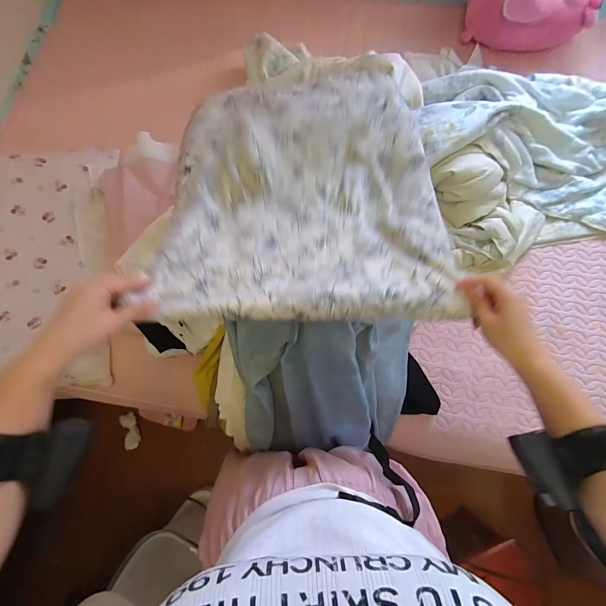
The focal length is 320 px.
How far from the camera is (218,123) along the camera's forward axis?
2.110 ft

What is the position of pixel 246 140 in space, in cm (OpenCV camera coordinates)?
(-9.4, -27.1, 53.6)

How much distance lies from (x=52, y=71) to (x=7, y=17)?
14.5cm

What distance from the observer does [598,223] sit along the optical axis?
888 mm

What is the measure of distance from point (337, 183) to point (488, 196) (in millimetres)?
515

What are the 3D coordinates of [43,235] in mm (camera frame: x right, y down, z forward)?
(-702, -182, 870)

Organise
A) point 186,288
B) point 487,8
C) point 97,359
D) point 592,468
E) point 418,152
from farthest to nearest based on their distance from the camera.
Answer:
point 487,8 > point 97,359 > point 418,152 > point 186,288 > point 592,468

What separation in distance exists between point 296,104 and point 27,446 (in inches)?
26.04

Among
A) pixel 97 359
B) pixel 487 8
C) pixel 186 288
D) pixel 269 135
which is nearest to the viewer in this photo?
pixel 186 288

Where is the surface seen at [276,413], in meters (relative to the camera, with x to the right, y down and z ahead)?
(-0.061, 0.254, 0.742)

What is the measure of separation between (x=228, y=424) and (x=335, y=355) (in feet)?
1.15

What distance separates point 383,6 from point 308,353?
3.838ft

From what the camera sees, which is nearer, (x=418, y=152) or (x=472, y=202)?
(x=418, y=152)

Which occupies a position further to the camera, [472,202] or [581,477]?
[472,202]

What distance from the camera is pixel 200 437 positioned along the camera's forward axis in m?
1.23

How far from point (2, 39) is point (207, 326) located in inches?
42.29

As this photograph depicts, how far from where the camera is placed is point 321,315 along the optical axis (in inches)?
16.30

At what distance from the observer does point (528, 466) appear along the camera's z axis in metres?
0.32

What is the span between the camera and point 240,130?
54.9 centimetres

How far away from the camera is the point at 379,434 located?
0.79 metres

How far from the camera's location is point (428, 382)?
82.7cm

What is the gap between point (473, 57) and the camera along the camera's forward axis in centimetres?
102.7
